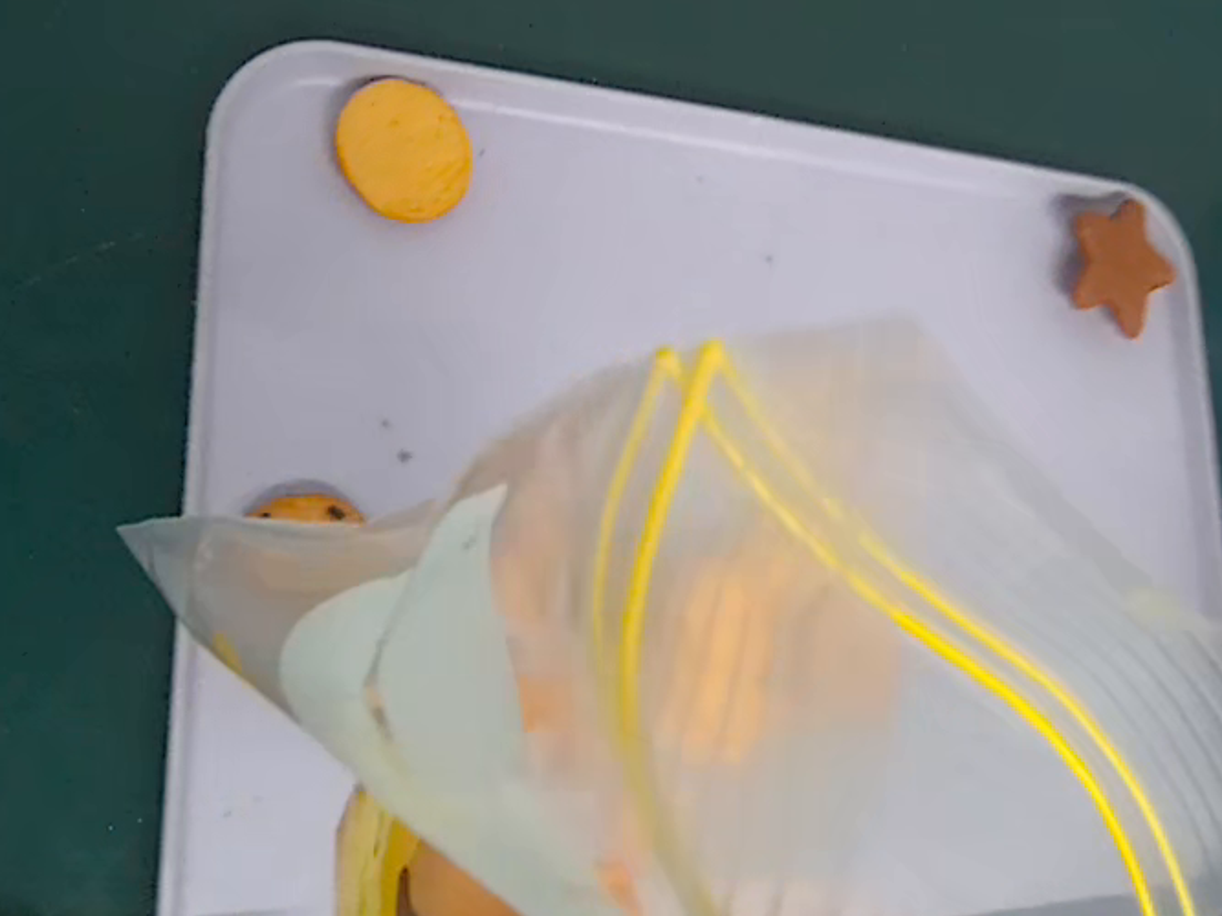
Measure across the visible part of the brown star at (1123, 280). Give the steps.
Physical span ≈ 5.0 cm
Opposite edges: (1123, 200), (1123, 334)
Apparent span = 334 - 200 = 134 px
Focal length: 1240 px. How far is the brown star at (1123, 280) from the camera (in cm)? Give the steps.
Distance = focal length × physical span / apparent span = 1240 × 5.0 / 134 = 46.3 cm
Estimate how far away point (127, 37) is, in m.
0.36
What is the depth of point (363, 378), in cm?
36.6
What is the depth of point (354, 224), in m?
0.37
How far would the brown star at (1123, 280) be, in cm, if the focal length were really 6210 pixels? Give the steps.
Distance = focal length × physical span / apparent span = 6210 × 5.0 / 134 = 231.7 cm
